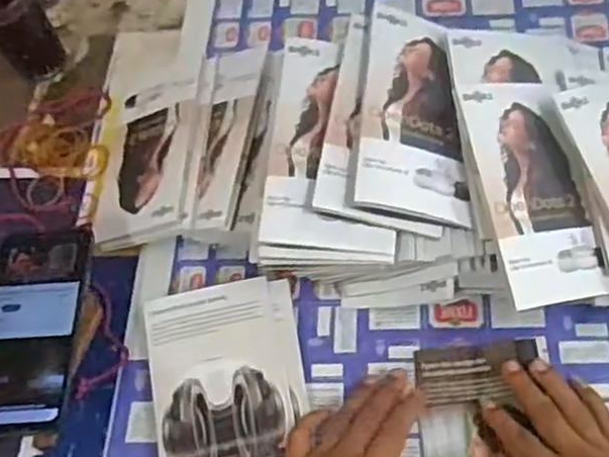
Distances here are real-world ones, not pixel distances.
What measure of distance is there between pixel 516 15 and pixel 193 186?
369 millimetres

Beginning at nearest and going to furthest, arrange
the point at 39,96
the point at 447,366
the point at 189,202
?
the point at 447,366 < the point at 189,202 < the point at 39,96

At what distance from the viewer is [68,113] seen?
2.382ft

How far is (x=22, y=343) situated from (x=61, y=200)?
163 millimetres

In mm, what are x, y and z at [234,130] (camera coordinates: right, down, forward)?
(-59, -84, 618)

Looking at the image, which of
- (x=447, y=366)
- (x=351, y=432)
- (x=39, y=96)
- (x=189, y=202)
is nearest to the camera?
(x=351, y=432)

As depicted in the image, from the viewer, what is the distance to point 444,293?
0.537 metres

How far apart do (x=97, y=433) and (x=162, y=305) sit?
108 millimetres

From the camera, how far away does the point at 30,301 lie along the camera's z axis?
0.574 meters

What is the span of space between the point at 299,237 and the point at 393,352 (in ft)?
0.407

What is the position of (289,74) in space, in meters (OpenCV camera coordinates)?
(-0.011, -0.124, 0.575)

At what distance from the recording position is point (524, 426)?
491mm

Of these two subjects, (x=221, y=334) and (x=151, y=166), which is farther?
(x=151, y=166)

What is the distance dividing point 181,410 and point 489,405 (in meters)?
0.232

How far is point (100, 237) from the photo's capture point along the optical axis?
0.640m

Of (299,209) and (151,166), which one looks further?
(151,166)

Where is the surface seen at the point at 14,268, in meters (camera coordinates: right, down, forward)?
(-0.229, 0.032, 0.594)

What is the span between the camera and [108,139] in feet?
2.290

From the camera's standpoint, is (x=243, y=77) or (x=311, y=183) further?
(x=243, y=77)

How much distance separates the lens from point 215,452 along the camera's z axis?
1.727 ft

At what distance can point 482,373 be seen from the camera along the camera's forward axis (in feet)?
1.761

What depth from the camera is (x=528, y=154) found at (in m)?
0.524

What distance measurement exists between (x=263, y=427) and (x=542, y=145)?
0.996 feet
